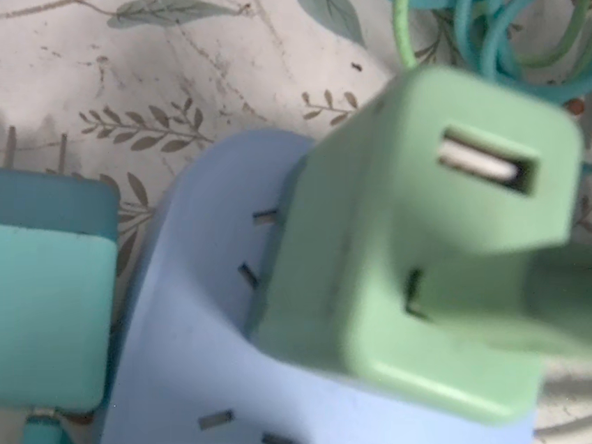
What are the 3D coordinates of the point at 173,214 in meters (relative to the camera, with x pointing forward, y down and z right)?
(0.098, -0.002, -0.026)

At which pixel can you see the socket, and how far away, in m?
[335,428], 0.107 m

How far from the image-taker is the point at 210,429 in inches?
3.74

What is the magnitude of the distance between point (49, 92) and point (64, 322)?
0.212ft

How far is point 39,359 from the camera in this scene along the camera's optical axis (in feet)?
0.263

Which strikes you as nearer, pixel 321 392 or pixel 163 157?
pixel 321 392

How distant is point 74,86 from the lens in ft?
0.391

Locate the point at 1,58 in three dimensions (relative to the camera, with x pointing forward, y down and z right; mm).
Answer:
(111, -42, -78)

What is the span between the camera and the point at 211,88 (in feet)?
0.451

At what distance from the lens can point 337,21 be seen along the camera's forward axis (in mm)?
159

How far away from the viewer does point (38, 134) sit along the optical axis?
0.113 m

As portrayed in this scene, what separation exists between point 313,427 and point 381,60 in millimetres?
108

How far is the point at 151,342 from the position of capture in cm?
9.2

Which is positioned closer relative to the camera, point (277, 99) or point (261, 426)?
point (261, 426)

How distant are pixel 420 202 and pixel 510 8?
132mm

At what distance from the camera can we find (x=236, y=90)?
0.462 ft

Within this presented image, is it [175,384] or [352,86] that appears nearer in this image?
[175,384]

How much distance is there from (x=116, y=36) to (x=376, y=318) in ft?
0.351
